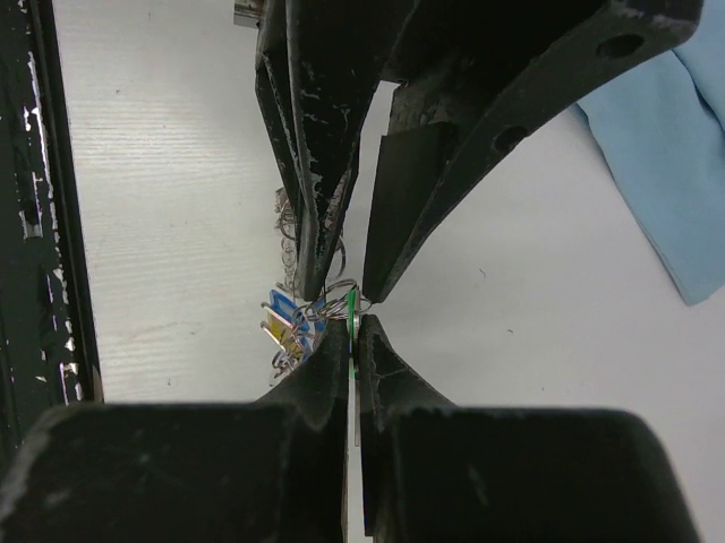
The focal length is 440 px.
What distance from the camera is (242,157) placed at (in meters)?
0.327

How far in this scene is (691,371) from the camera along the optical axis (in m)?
0.451

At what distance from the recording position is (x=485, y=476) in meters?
0.031

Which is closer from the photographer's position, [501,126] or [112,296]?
[501,126]

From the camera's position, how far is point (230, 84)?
32.3 centimetres

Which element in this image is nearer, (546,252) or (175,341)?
(175,341)

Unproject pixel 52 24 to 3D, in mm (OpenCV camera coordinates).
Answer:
(-207, -166, 293)

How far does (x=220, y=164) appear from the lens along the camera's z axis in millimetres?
324

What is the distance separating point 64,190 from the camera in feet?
0.979

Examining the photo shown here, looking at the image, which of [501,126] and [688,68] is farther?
[688,68]

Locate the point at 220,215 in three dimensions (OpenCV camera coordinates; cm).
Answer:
(-10.5, -4.2, 32.5)

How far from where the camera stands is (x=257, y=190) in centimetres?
33.1

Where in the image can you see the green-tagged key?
[352,303]

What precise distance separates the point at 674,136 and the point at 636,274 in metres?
0.129

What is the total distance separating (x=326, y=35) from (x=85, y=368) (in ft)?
1.035

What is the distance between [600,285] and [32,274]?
0.464 meters

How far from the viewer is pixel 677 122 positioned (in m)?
0.379

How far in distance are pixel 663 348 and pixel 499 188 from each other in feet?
0.799
